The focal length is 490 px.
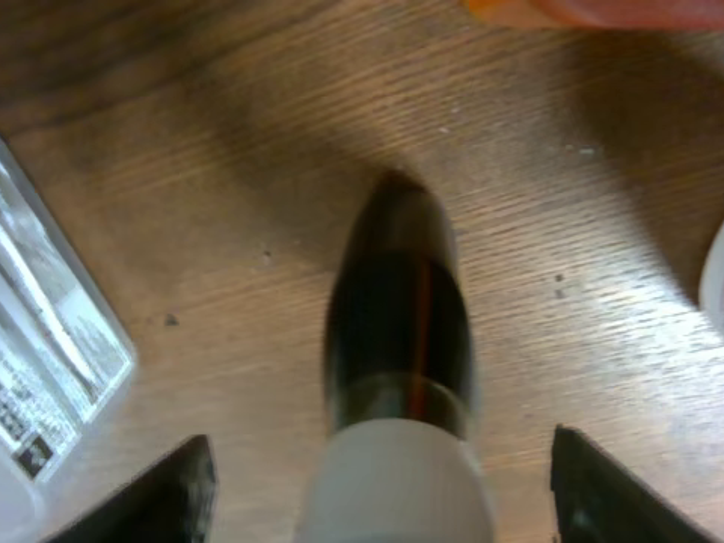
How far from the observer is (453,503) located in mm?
68

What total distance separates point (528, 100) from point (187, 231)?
0.378 feet

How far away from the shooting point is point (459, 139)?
142 mm

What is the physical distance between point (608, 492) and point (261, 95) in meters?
0.128

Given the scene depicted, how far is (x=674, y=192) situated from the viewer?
0.469ft

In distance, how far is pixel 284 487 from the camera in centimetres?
22.5

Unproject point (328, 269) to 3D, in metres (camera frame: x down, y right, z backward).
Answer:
(-0.001, -0.011, -0.167)

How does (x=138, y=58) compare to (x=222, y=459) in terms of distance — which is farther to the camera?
(x=222, y=459)

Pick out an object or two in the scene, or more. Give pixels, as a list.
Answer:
- blurred orange strip [644, 12]
- dark bottle [395, 340]

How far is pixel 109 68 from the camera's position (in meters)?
0.143

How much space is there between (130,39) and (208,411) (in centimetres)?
14.1

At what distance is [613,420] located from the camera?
0.186 meters

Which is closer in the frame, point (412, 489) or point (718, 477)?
point (412, 489)

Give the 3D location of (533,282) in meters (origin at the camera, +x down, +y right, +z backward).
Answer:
(0.004, 0.057, -0.162)

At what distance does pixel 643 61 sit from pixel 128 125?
149 mm

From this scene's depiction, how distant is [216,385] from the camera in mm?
199

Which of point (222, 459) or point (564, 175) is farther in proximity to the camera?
point (222, 459)

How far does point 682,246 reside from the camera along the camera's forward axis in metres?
0.151
